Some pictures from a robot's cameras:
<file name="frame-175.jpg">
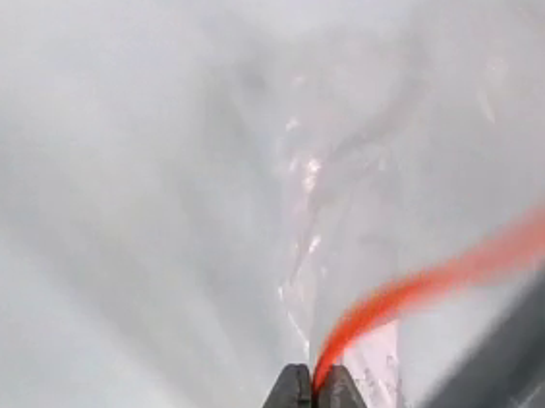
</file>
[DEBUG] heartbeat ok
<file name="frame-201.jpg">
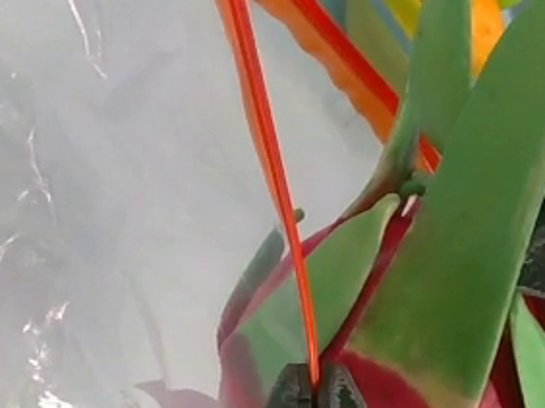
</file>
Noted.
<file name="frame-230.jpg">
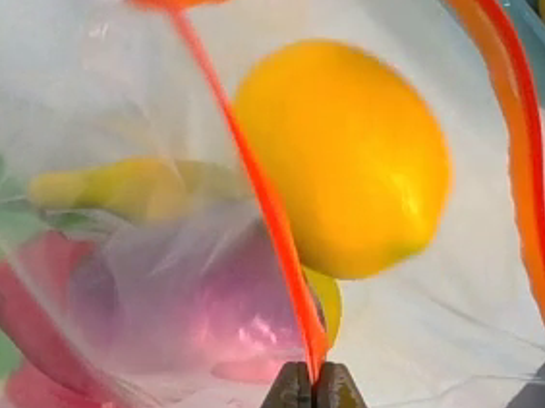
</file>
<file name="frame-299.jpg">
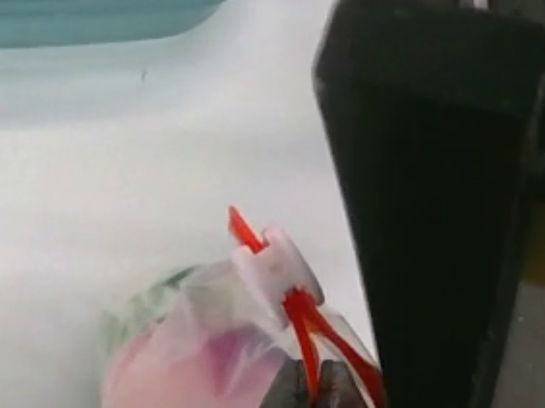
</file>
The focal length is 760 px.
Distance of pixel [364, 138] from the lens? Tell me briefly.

I'd say 3.5 in.

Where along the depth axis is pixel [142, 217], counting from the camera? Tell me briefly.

16.1 in, roughly.

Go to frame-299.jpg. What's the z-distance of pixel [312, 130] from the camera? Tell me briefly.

About 17.8 in from the camera.

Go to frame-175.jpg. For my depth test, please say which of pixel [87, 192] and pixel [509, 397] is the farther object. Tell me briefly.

pixel [509, 397]

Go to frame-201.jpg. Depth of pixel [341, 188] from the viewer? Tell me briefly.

Somewhere near 19.4 in.

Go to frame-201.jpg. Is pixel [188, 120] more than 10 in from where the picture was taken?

yes

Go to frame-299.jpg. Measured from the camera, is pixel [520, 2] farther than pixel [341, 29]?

yes

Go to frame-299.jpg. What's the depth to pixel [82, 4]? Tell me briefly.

It's roughly 14.9 in from the lens.

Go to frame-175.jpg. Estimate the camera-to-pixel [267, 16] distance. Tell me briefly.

Roughly 15.6 in.

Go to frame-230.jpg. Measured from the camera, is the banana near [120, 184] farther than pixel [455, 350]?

no

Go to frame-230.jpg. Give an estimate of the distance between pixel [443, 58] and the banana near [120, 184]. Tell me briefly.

Close to 10.9 in.

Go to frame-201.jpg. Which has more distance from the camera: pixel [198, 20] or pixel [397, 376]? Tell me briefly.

Pixel [198, 20], it's more distant.

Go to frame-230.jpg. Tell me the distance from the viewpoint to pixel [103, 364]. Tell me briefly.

Looks like 10.3 in.

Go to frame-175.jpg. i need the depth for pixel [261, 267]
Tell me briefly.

About 15.2 in from the camera.

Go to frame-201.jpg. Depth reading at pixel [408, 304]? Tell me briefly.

Somewhere near 5.5 in.

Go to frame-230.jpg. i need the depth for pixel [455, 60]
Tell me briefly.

It's roughly 19.7 in from the lens.

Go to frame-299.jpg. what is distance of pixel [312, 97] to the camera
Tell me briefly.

Approximately 18.2 in.

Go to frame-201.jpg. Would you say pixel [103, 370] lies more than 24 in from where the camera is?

no

